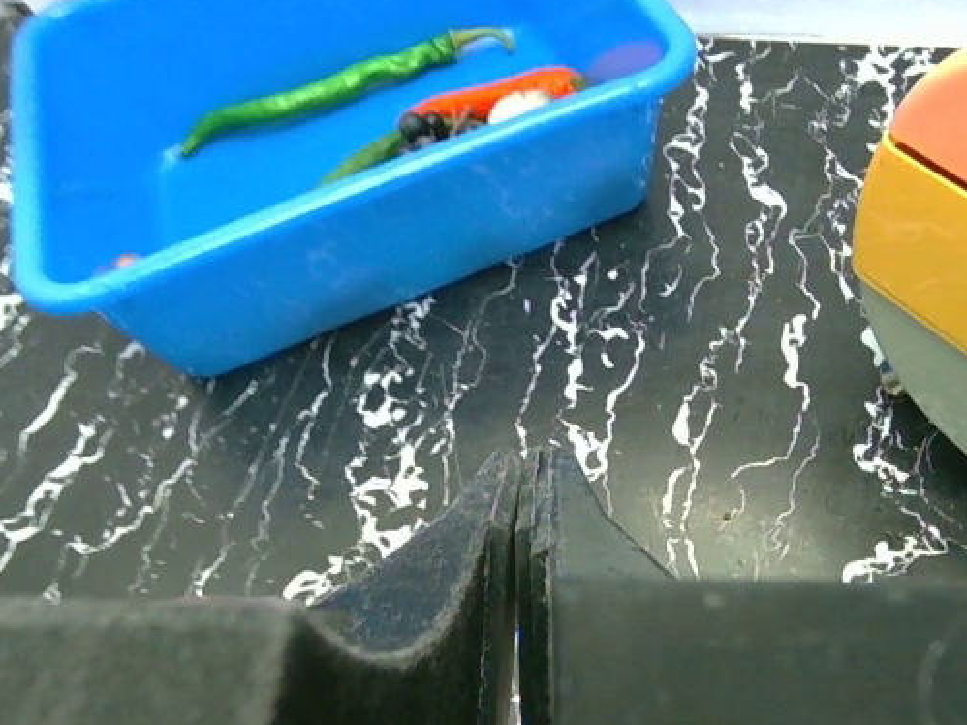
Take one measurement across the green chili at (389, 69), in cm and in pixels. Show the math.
Physical span ~ 26.5 cm
Opposite edges: (191, 134), (506, 32)
Apparent span = sqrt((506 - 191)**2 + (134 - 32)**2) = 331 px
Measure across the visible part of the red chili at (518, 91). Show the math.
Physical span ~ 10.8 cm
Opposite edges: (436, 113), (578, 76)
Apparent span = sqrt((578 - 436)**2 + (113 - 76)**2) = 147 px
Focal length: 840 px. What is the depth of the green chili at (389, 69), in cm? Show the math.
Distance from the camera = focal length * physical span / apparent span = 840 * 26.5 / 331 = 67.3 cm
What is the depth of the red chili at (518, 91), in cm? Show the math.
Distance from the camera = focal length * physical span / apparent span = 840 * 10.8 / 147 = 61.7 cm
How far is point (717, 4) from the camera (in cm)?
67.8
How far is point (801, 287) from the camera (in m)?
0.52
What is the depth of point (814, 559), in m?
0.43
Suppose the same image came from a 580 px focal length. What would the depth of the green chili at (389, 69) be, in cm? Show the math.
Distance from the camera = focal length * physical span / apparent span = 580 * 26.5 / 331 = 46.4 cm
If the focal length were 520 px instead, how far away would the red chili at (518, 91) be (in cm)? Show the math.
Distance from the camera = focal length * physical span / apparent span = 520 * 10.8 / 147 = 38.2 cm
